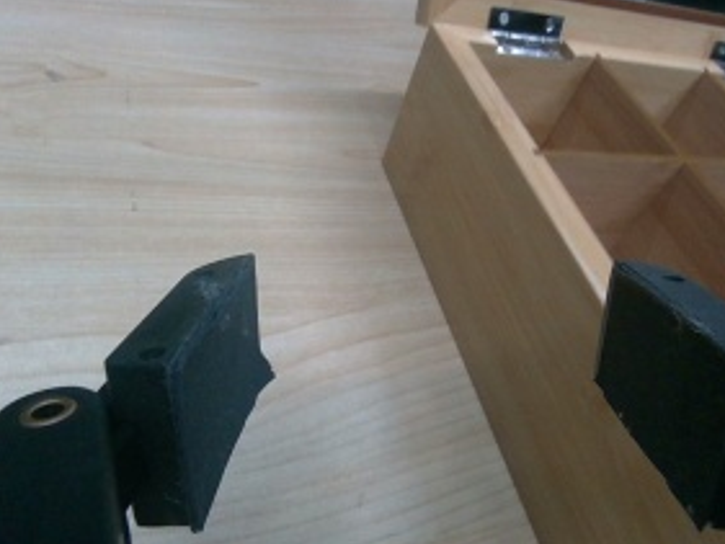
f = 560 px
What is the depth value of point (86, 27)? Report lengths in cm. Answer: 29.0
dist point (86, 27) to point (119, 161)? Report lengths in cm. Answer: 10.3
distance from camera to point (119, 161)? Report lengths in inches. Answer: 9.3
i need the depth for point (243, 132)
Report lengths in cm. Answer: 26.7
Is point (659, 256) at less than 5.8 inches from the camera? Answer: no
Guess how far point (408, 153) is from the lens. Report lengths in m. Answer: 0.250
